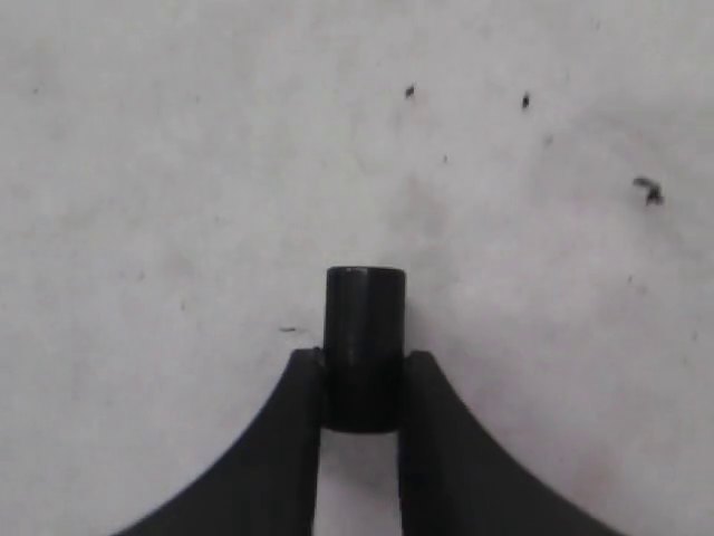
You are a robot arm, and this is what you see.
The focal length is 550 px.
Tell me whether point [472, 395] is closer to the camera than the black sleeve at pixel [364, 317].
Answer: No
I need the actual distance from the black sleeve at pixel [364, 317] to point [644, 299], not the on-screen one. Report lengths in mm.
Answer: 70 millimeters
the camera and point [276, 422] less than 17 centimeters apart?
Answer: Yes
